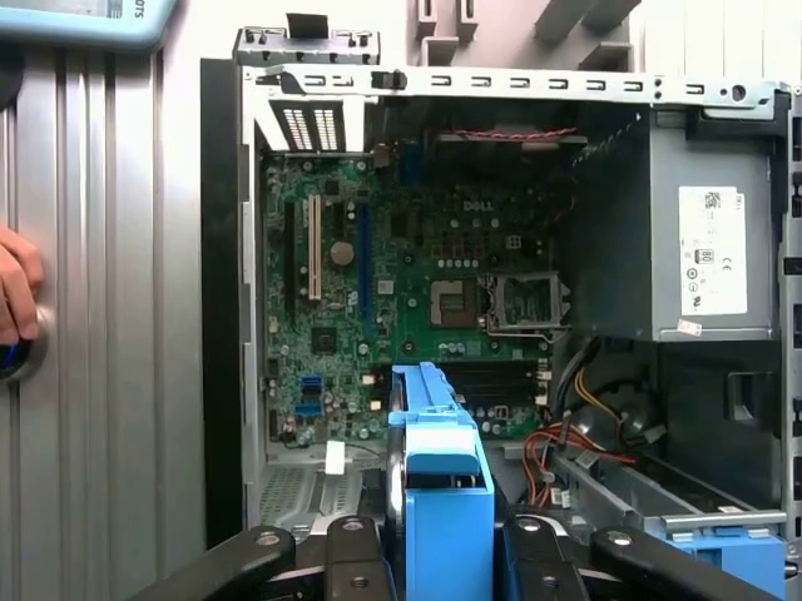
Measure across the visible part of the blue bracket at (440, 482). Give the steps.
True span: about 2.0 cm
Edge pixels: (407, 486), (492, 478)
Span in pixels = sqrt((492 - 407)^2 + (486 - 478)^2) = 85 px
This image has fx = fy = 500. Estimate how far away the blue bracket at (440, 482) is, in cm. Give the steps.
Depth = focal length * true span / span in pixels = 500 * 2.0 / 85 = 11.8 cm
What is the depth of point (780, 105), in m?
0.289
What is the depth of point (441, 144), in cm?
29.6
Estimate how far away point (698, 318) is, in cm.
29.8
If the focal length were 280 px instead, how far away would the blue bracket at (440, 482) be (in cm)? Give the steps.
Depth = focal length * true span / span in pixels = 280 * 2.0 / 85 = 6.6 cm
